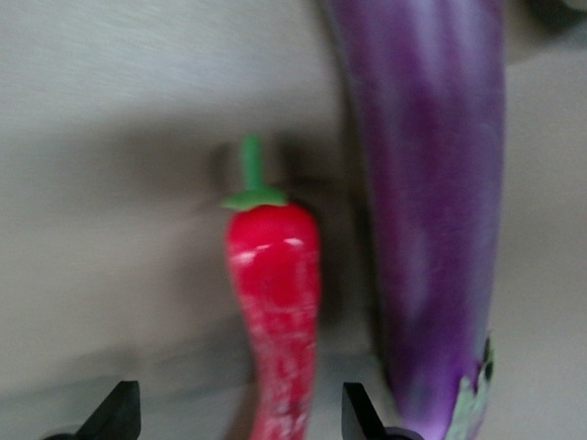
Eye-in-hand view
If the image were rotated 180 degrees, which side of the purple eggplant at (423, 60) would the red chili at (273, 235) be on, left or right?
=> right
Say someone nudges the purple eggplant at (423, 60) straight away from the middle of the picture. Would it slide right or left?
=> right
